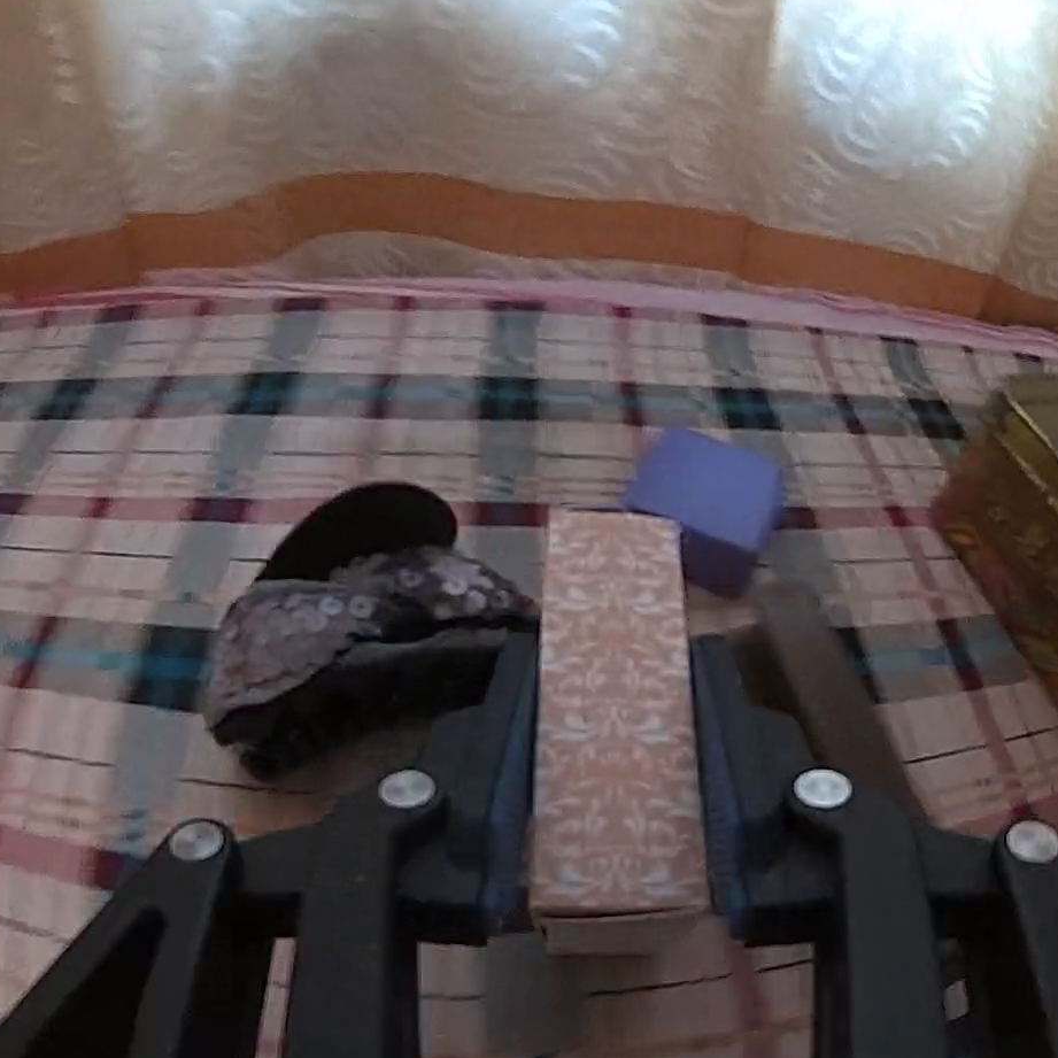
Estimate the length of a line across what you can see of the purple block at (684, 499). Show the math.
Physical size: about 3.8 cm
Endpoints: (634, 476), (767, 537)
Apparent size = sqrt((767 - 634)^2 + (537 - 476)^2) = 146 px
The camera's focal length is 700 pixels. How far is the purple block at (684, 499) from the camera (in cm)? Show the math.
Depth = focal length * physical size / apparent size = 700 * 3.8 / 146 = 18.2 cm
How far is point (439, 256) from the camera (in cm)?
29.9
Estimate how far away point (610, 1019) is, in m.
0.10
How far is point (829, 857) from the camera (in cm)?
6.9
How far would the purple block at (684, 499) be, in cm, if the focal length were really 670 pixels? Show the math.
Depth = focal length * physical size / apparent size = 670 * 3.8 / 146 = 17.4 cm
